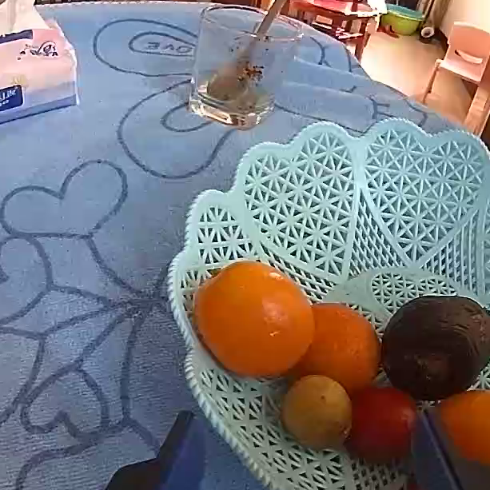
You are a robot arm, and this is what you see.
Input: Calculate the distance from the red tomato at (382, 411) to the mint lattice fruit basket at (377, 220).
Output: Approx. 11.6 cm
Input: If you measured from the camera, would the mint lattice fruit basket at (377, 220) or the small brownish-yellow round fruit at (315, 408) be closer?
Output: The small brownish-yellow round fruit
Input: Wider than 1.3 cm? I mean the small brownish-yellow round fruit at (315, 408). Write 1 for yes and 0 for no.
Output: 1
